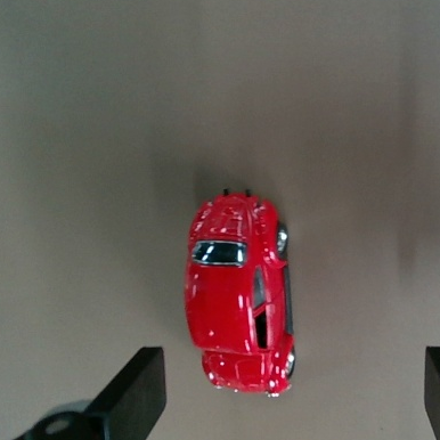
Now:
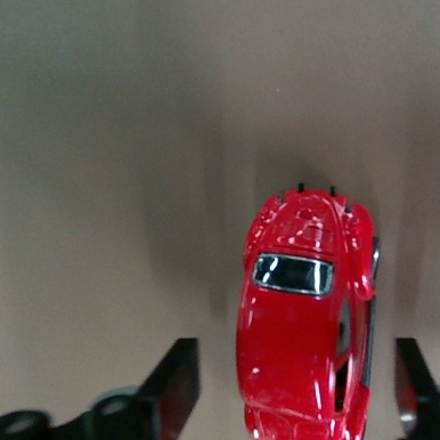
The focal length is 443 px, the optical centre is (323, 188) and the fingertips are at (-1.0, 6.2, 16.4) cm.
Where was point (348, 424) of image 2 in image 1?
[275, 356]
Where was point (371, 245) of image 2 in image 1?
[275, 229]
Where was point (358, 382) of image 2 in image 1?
[281, 326]
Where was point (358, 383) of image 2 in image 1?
[281, 327]
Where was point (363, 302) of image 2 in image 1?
[275, 269]
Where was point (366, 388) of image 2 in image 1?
[289, 333]
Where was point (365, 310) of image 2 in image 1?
[279, 275]
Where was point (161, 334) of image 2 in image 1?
[139, 309]
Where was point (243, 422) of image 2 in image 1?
[202, 367]
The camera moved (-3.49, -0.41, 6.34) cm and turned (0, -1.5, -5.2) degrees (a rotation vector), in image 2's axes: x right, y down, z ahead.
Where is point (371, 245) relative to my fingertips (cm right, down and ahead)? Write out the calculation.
Match in image 1: (275, 229)
Lens distortion: small
Without the rotation = (275, 229) rotated by (0, 1.5, 5.2) degrees = (283, 225)
Parallax in x = 283 − 371 = -88 px
Pixels from centre = 283 − 323 = -40 px
Depth = (focal length × move right − pixels from centre × move ahead) ÷ parallax = (443 × (-3.49) − (-40) × 6.34) ÷ (-88) = (-1546.07 − (-253.6)) ÷ (-88) = -1292.47 ÷ (-88) = 14.7 cm
Right of the camera = (x − centre x) × depth ÷ focal length = (371 − 323) × 14.7 ÷ 443 = 1.6 cm
Down from the camera = (y − centre y) × depth ÷ focal length = (245 − 188) × 14.7 ÷ 443 = 1.9 cm
Offset = (right, down, depth) − fingertips = (1.6, 1.9, 14.7) − (-1.0, 6.2, 16.4) = (2.6, -4.3, -1.7) cm
Is that point where the fingertips would close? no
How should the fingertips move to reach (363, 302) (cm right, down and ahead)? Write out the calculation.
Match in image 1: (275, 269)
Lens distortion: small
Without the rotation = (275, 269) rotated by (0, 1.5, 5.2) degrees = (280, 265)
Parallax in x = 280 − 363 = -83 px
Pixels from centre = 280 − 323 = -43 px
Depth = (focal length × move right − pixels from centre × move ahead) ÷ parallax = (443 × (-3.49) − (-43) × 6.34) ÷ (-83) = (-1546.07 − (-272.62)) ÷ (-83) = -1273.45 ÷ (-83) = 15.3 cm
Right of the camera = (x − centre x) × depth ÷ focal length = (363 − 323) × 15.3 ÷ 443 = 1.4 cm
Down from the camera = (y − centre y) × depth ÷ focal length = (302 − 188) × 15.3 ÷ 443 = 3.9 cm
Offset = (right, down, depth) − fingertips = (1.4, 3.9, 15.3) − (-1.0, 6.2, 16.4) = (2.4, -2.3, -1.1) cm
Is that point where the fingertips would close? no
